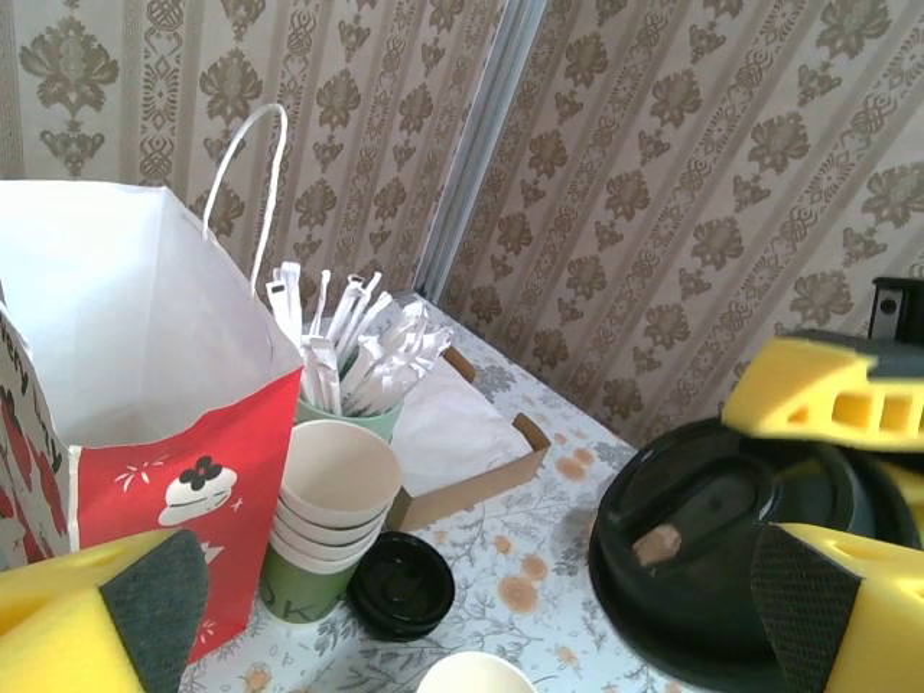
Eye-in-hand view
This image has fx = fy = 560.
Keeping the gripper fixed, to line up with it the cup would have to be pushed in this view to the right.
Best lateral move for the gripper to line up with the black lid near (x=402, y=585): left.
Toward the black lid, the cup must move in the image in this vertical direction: down.
